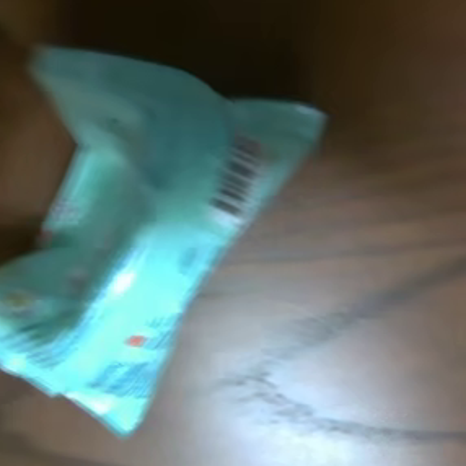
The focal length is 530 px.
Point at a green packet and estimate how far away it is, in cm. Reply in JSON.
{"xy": [191, 155], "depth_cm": 14.1}
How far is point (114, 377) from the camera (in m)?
0.171
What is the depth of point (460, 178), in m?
0.172
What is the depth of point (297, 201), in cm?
18.1
